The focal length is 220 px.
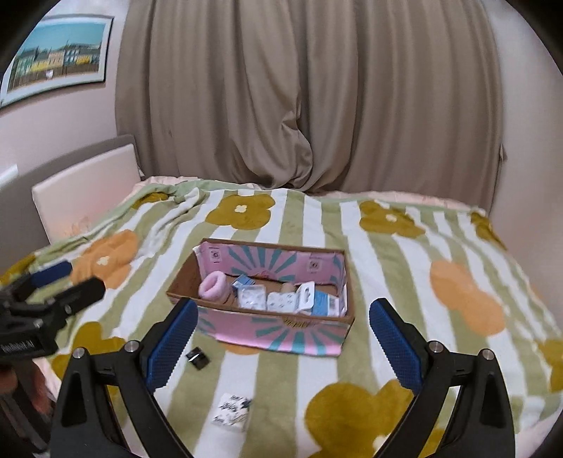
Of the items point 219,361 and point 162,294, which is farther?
point 162,294

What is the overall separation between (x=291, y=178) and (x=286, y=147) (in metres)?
0.140

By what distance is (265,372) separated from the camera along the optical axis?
32.1 cm

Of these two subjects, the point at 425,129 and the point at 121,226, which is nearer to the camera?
the point at 121,226

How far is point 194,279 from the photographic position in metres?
0.427

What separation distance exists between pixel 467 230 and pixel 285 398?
3.003 ft

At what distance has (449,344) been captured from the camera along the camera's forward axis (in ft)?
1.018

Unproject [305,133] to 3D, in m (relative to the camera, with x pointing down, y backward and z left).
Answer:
(-0.484, -0.887, -0.106)

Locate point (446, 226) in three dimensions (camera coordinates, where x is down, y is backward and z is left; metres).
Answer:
(-0.058, -0.687, -0.661)

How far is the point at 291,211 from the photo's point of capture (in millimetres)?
787

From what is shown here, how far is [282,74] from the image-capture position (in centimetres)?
70.8

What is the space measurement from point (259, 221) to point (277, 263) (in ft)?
0.984

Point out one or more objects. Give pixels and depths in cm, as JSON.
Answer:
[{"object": "packet", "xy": [232, 409], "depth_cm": 24.2}]

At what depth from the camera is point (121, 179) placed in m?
0.881

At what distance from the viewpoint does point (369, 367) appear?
1.037ft

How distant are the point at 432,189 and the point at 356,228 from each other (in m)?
0.625

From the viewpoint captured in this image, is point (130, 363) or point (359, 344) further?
point (359, 344)

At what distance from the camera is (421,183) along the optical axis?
913 mm
